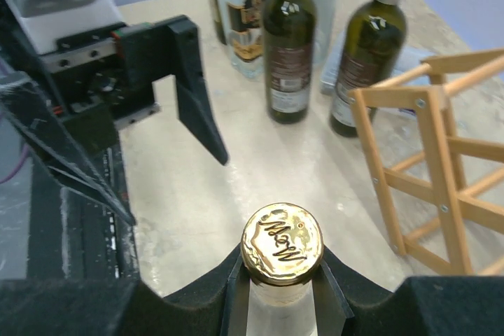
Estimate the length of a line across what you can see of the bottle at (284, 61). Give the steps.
Real span: about 6.5 cm
Edges: (264, 61), (311, 61)
Span in pixels = 311 - 264 = 47 px
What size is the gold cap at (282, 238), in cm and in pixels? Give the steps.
Real span: about 2.7 cm
Edges: (282, 203), (282, 285)
Span in pixels = 285 - 203 = 82 px
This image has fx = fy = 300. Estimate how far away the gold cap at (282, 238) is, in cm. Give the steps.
Depth = focal length * real span / span in pixels = 300 * 2.7 / 82 = 9.9 cm
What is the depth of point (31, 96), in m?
0.182
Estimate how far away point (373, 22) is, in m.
0.344
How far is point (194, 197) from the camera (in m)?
0.460
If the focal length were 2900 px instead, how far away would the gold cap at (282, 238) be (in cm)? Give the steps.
Depth = focal length * real span / span in pixels = 2900 * 2.7 / 82 = 95.5 cm
